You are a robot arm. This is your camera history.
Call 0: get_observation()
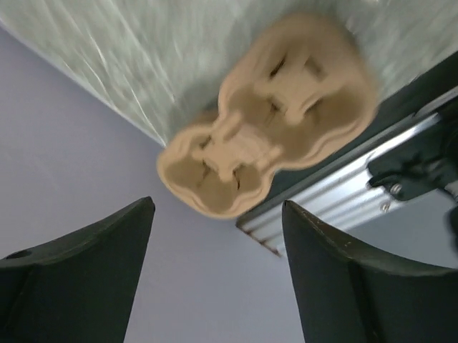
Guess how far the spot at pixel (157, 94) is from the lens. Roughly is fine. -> Looking through the camera, the spot at pixel (157, 94) is about 31 cm away.
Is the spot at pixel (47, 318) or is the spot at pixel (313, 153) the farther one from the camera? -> Between the spot at pixel (47, 318) and the spot at pixel (313, 153), the one lying at greater depth is the spot at pixel (313, 153).
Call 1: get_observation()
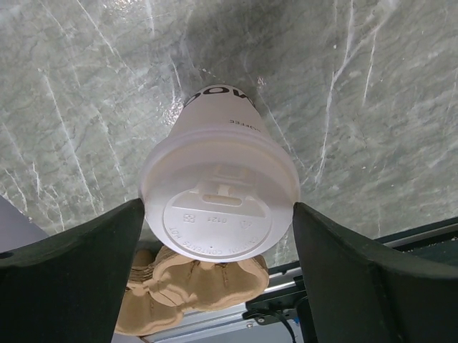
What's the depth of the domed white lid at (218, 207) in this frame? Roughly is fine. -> The camera depth at the domed white lid at (218, 207) is 14 cm.
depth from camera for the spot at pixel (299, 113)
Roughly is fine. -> The spot at pixel (299, 113) appears at a camera distance of 24 cm.
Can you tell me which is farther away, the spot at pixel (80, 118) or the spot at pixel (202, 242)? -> Seen from the camera, of the spot at pixel (80, 118) and the spot at pixel (202, 242) the further one is the spot at pixel (80, 118).
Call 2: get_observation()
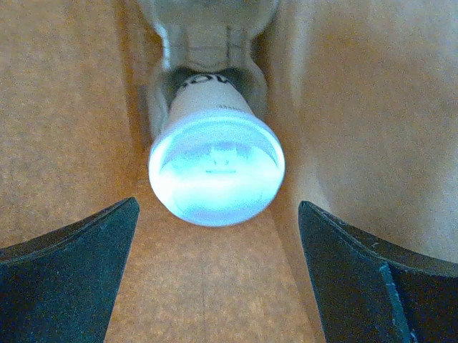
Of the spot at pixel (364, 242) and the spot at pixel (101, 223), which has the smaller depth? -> Comparing how far the spot at pixel (364, 242) and the spot at pixel (101, 223) are from the camera, the nearer is the spot at pixel (364, 242).
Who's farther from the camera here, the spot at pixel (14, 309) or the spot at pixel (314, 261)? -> When the spot at pixel (14, 309) and the spot at pixel (314, 261) are compared by camera distance, the farther is the spot at pixel (314, 261).
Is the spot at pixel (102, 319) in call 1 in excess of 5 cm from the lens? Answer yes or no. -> Yes
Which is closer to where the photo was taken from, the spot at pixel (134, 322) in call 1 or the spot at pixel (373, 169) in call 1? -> In the comparison between the spot at pixel (134, 322) in call 1 and the spot at pixel (373, 169) in call 1, the closer to the camera is the spot at pixel (373, 169) in call 1.
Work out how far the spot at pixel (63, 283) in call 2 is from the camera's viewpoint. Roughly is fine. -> Measured from the camera, the spot at pixel (63, 283) in call 2 is 8 cm away.
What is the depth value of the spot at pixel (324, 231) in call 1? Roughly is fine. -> From the lens, the spot at pixel (324, 231) in call 1 is about 10 cm away.
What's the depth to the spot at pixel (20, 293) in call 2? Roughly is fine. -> Along the camera's viewing axis, the spot at pixel (20, 293) in call 2 is 7 cm out.
